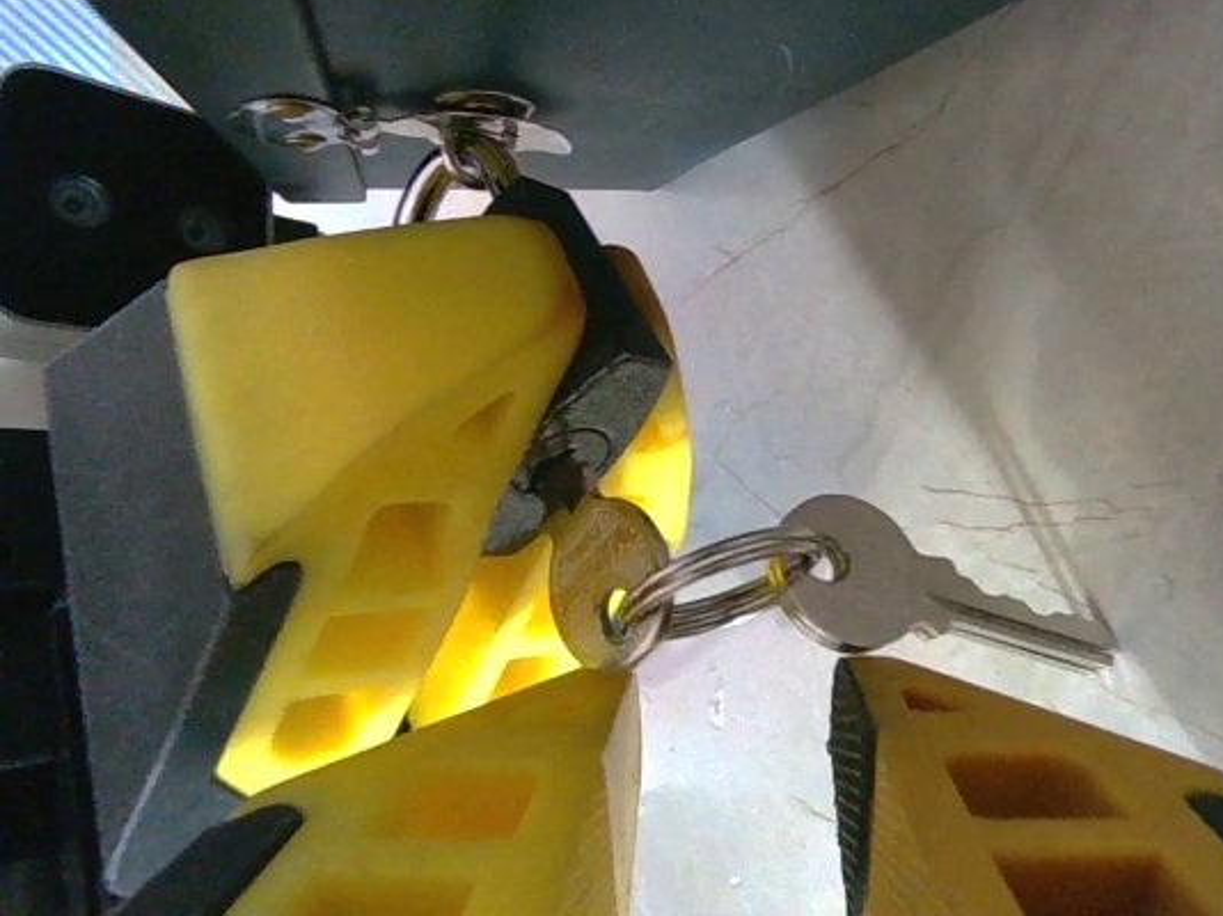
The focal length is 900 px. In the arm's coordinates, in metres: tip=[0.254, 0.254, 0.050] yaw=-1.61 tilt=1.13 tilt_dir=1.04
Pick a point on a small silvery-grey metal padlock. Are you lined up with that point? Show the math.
Small silvery-grey metal padlock: pixel (601, 362)
Where the gripper would land if lowered vertically: (996, 651)
Offset right in the image ≈ -0.003 m
Offset up in the image ≈ 0.036 m
Image right, in the arm's axes = (cos(yaw), sin(yaw)) = (cos(-1.61), sin(-1.61)) = (-0.039, -0.999)
Image up, in the arm's axes = (-sin(yaw), cos(yaw)) = (0.999, -0.039)
Move = offset right × image right + offset up × image up = -0.003 × (-0.039, -0.999) + 0.036 × (0.999, -0.039) = (0.036, 0.002) m
New position = tip + move = (0.254, 0.254) + (0.036, 0.002) = (0.290, 0.256) m
Distance to move = √(0.036² + 0.002²) = 0.036 m
Lined up (within 0.02 m)? 0.036 ≥ 0.02, so no
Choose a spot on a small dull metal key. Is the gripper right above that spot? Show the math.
Small dull metal key: pixel (601, 585)
Where the gripper would land if lowered vertically: (996, 651)
Offset right in the image ≈ -0.011 m
Offset up in the image ≈ 0.012 m
Image right, in the arm's axes = (cos(yaw), sin(yaw)) = (cos(-1.61), sin(-1.61)) = (-0.039, -0.999)
Image up, in the arm's axes = (-sin(yaw), cos(yaw)) = (0.999, -0.039)
Move = offset right × image right + offset up × image up = -0.011 × (-0.039, -0.999) + 0.012 × (0.999, -0.039) = (0.012, 0.011) m
New position = tip + move = (0.254, 0.254) + (0.012, 0.011) = (0.266, 0.265) m
Distance to move = √(0.012² + 0.011²) = 0.016 m
Lined up (within 0.02 m)? 0.016 < 0.02, so yes
